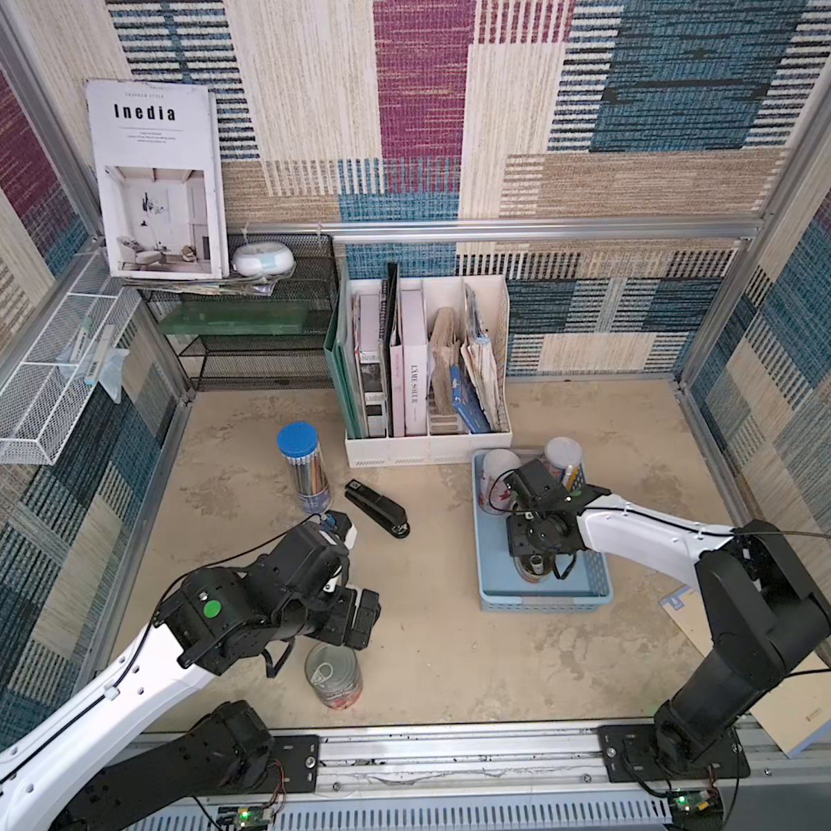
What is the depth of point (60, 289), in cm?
83.0
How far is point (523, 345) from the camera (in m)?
1.207
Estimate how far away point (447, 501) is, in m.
1.030
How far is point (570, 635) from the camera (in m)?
0.864
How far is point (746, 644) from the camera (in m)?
0.471
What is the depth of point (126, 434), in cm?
103.9
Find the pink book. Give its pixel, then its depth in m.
(410, 398), 1.013 m
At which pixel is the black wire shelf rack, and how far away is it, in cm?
(259, 333), 94.2 cm
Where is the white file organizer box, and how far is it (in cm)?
(429, 361), 95.7 cm
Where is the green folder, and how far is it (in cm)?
(341, 343), 84.9 cm
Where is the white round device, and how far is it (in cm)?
(257, 258), 87.4 cm
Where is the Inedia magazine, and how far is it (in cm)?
(164, 212), 79.8 cm
